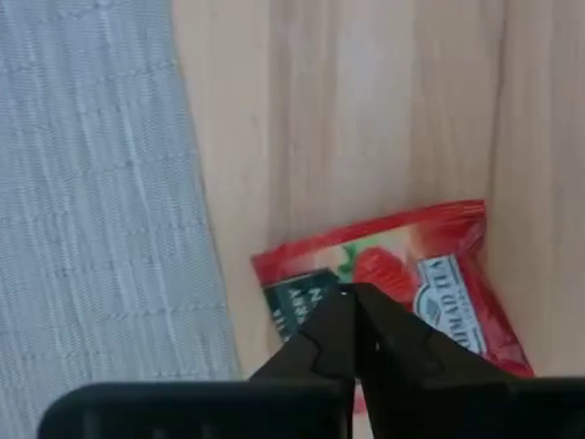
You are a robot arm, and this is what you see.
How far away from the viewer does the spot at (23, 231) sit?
Estimated at 6.4 inches.

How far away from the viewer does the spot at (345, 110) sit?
Estimated at 5.1 inches.

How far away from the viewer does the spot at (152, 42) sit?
Estimated at 5.5 inches.

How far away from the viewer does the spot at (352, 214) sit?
Estimated at 5.2 inches.

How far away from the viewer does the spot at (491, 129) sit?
Estimated at 4.7 inches.

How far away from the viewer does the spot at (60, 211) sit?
Estimated at 6.2 inches.

